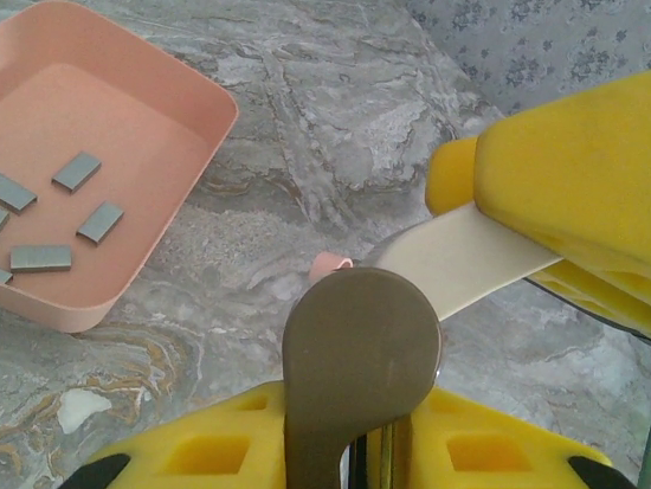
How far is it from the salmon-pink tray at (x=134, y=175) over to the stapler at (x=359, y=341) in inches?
Roughly 10.2in.
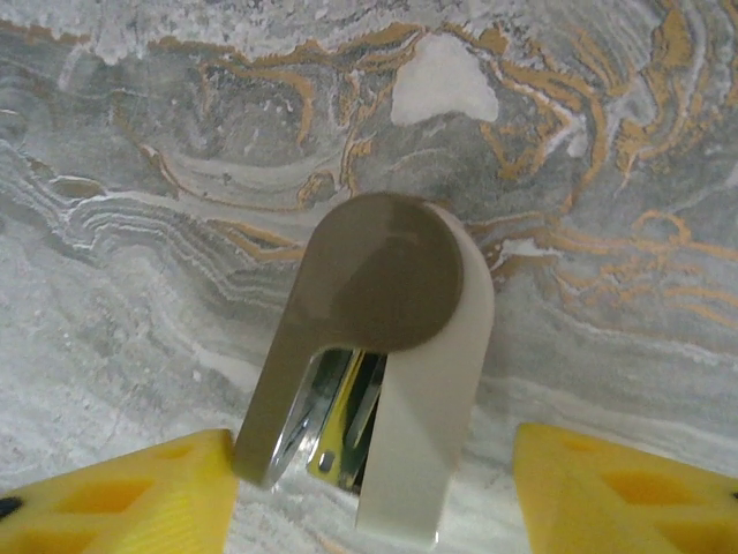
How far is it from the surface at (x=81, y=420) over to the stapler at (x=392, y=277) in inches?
Roughly 4.3in.
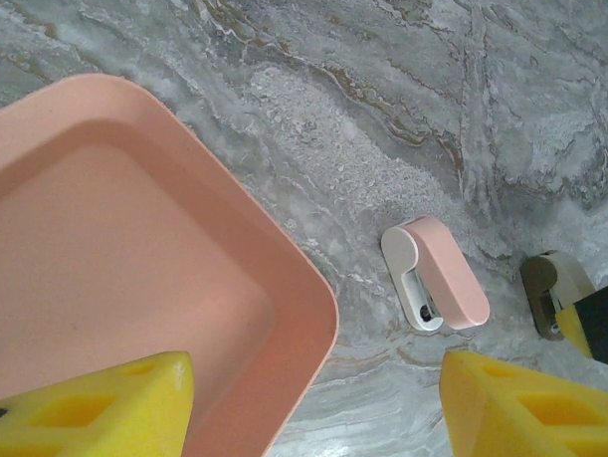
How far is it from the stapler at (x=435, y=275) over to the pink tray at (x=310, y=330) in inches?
Roughly 3.2in.
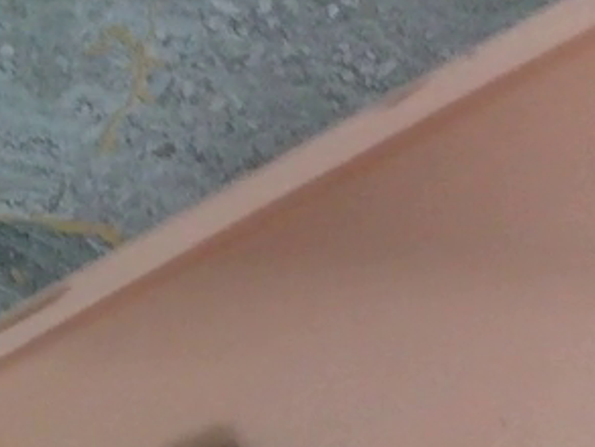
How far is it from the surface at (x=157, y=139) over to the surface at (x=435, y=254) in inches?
Roughly 2.0in.
